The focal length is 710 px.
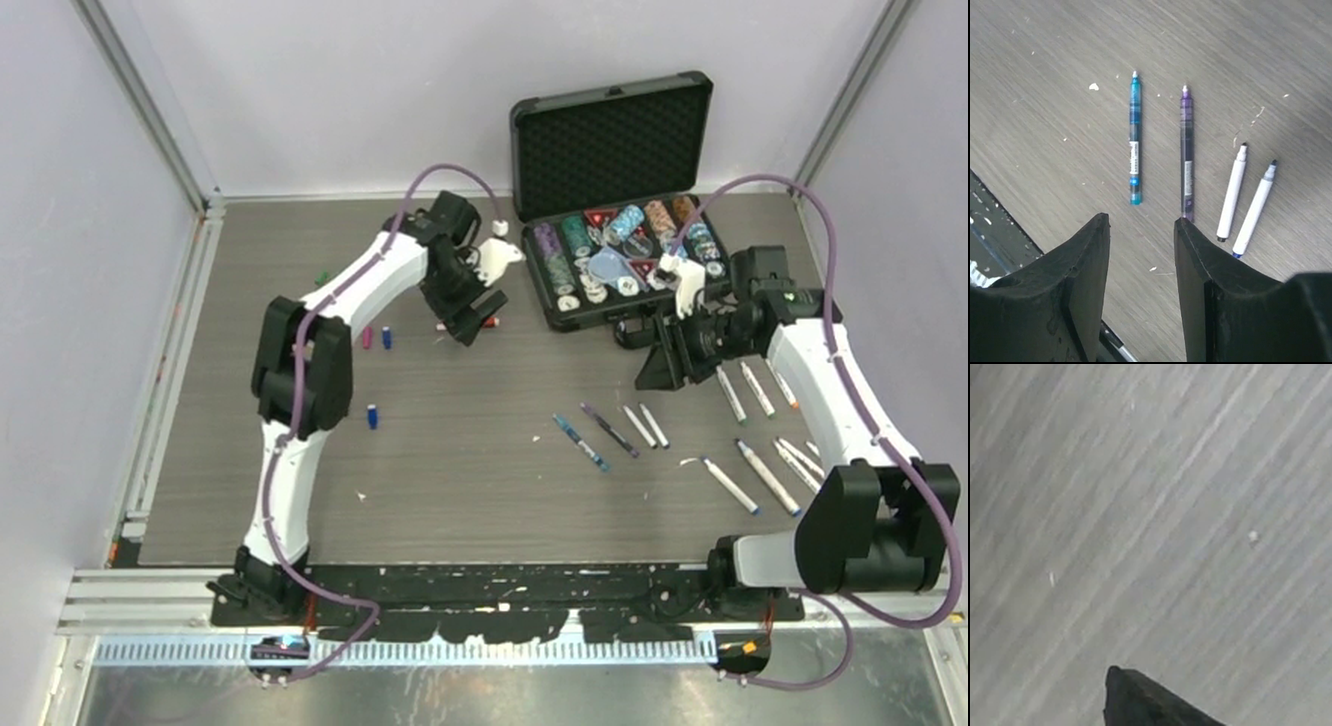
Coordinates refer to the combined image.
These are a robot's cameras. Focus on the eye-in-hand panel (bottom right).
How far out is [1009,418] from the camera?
0.168m

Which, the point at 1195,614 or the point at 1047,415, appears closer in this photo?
the point at 1047,415

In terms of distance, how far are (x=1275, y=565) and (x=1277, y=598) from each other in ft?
0.034

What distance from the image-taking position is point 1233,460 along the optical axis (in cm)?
19.0

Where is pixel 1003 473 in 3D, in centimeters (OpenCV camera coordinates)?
(-3.6, -1.8, 17.3)

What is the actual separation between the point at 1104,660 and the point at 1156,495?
5.0 centimetres

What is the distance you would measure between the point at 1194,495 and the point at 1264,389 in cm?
3.0

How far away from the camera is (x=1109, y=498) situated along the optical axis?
0.184 meters

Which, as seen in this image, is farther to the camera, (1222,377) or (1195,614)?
(1195,614)

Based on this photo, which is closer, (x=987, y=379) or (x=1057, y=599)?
(x=987, y=379)

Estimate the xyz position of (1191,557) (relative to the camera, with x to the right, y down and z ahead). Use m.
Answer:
(0.010, 0.003, 0.197)

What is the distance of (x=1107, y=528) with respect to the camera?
0.615ft

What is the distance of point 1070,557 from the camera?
0.187 m

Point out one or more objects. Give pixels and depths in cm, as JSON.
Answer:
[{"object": "counter", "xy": [1329, 440], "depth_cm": 19.5}]

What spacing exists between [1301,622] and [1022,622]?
0.079 meters

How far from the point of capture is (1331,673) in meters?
0.227

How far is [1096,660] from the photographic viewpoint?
0.203 metres

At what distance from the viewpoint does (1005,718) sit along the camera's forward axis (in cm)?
20.3
